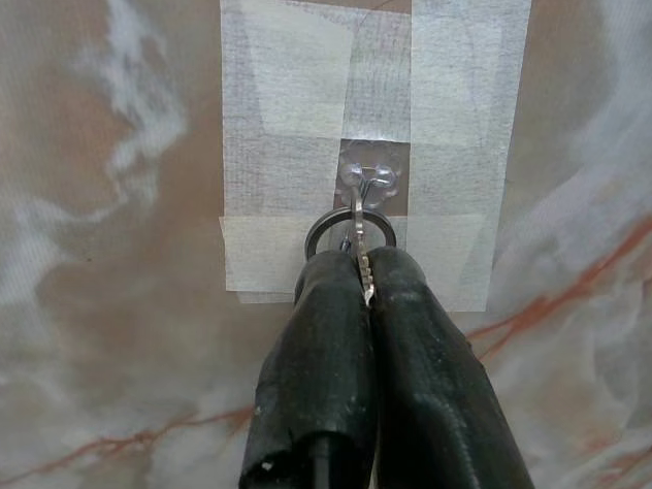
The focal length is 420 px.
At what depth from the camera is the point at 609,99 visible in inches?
4.95

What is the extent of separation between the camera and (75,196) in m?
0.12

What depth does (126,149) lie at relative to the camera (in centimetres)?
11.4

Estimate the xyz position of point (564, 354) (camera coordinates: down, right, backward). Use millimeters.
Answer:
(49, 106, -186)

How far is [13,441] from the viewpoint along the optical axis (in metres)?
0.16

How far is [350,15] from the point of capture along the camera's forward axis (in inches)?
4.17

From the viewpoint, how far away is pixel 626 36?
117 mm

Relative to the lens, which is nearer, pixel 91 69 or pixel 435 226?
pixel 91 69

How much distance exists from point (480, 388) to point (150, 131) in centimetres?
10.2

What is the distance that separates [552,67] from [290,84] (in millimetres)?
75

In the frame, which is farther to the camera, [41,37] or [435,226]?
[435,226]

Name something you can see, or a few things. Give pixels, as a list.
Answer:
- key ring (340, 232)

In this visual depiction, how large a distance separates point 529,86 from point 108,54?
115mm

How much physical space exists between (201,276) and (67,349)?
56 millimetres

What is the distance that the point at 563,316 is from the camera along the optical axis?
0.17 meters

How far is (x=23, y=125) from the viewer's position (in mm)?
108

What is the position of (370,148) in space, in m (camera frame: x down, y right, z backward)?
(-0.029, 0.013, -0.124)
